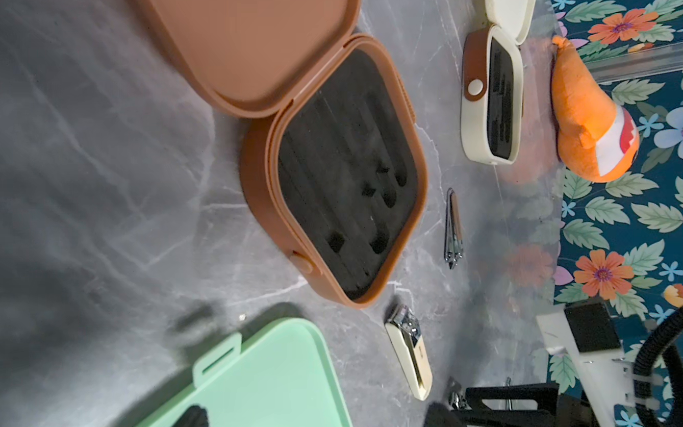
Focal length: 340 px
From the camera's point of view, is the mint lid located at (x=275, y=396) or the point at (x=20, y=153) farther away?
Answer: The mint lid located at (x=275, y=396) is further away.
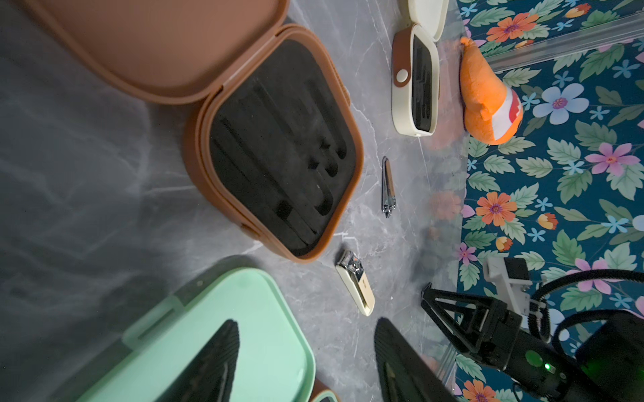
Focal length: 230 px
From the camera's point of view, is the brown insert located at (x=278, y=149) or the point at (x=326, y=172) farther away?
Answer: The point at (x=326, y=172) is further away.
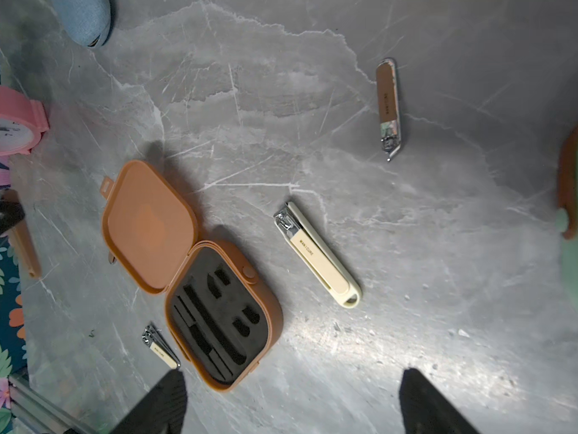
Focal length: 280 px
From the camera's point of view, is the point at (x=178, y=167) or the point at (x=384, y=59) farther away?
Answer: The point at (x=178, y=167) is further away.
